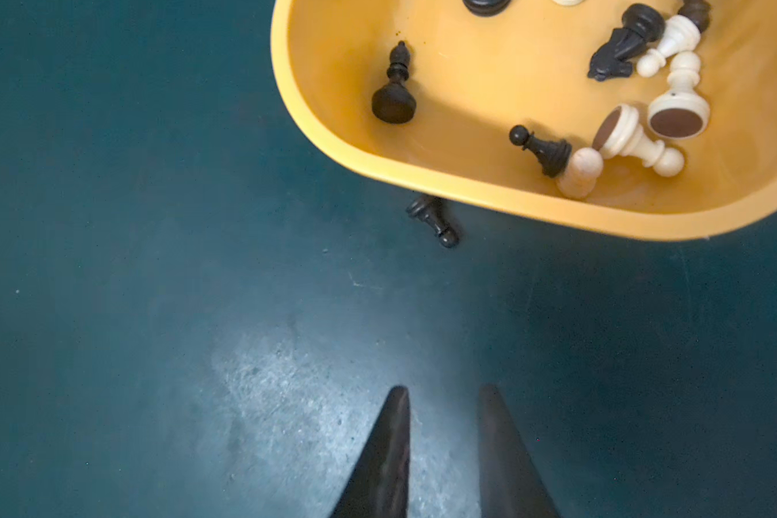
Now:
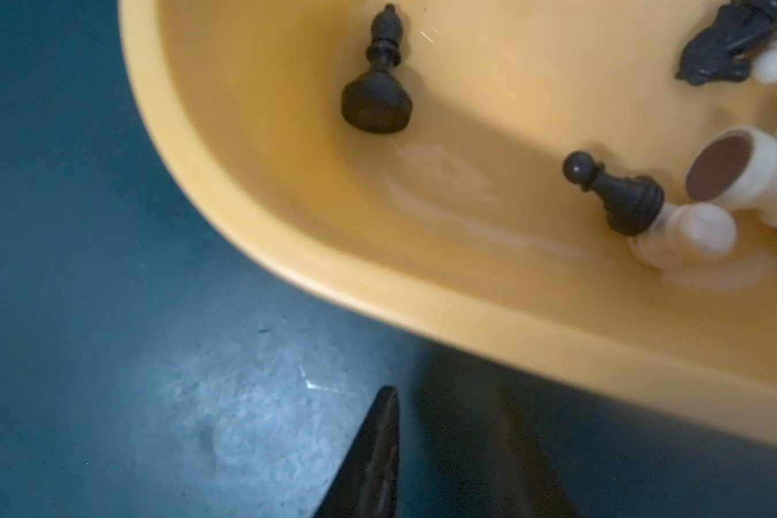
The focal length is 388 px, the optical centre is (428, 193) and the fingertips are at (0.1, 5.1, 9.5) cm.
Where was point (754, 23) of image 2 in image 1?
[631, 39]
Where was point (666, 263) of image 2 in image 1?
[579, 193]
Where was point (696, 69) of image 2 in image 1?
[597, 70]
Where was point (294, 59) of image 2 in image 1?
[344, 78]
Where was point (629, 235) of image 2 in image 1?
[553, 176]
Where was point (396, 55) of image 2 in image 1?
[406, 73]
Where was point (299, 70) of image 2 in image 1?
[346, 84]
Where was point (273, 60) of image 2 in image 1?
[333, 78]
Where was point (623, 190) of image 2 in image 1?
[545, 147]
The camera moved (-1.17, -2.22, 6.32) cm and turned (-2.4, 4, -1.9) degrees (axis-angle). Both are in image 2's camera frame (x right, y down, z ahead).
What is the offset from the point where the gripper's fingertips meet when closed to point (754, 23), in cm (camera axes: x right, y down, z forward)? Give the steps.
Match in image 1: (631, 39)
Lens distortion: small
With the camera's turn undone = (631, 39) rotated by (2.4, -4, 1.9) degrees = (606, 32)
Shift in x = 606 - 754 = -148 px
Pixels from centre = 606 - 428 = 178 px
Depth = (focal length × move right - pixels from centre × move ahead) / shift = (388 × (-1.17) - 178 × 6.32) / (-148) = (-453.96 - 1124.96) / (-148) = -1578.92 / (-148) = 10.7 cm
Right of the camera ≈ 9.0 cm
Down from the camera ≈ -4.3 cm
From the fingertips = (right, down, depth) - fingertips = (9.0, -4.3, 10.7) - (0.1, 5.1, 9.5) = (8.9, -9.4, 1.2) cm
Between the fingers? no
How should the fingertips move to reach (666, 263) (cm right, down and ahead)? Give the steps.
Match in image 1: (579, 193)
Lens distortion: small
With the camera's turn undone = (579, 193) rotated by (2.4, -4, 1.9) degrees = (549, 181)
Shift in x = 549 - 666 = -117 px
Pixels from centre = 549 - 428 = 121 px
Depth = (focal length × move right - pixels from centre × move ahead) / shift = (388 × (-1.17) - 121 × 6.32) / (-117) = (-453.96 - 764.72) / (-117) = -1218.68 / (-117) = 10.4 cm
Right of the camera = (x - centre x) × depth / focal length = (666 - 428) × 10.4 / 388 = 6.4 cm
Down from the camera = (y - centre y) × depth / focal length = (263 - 193) × 10.4 / 388 = 1.9 cm
From the fingertips = (right, down, depth) - fingertips = (6.4, 1.9, 10.4) - (0.1, 5.1, 9.5) = (6.3, -3.2, 0.9) cm
Between the fingers? no
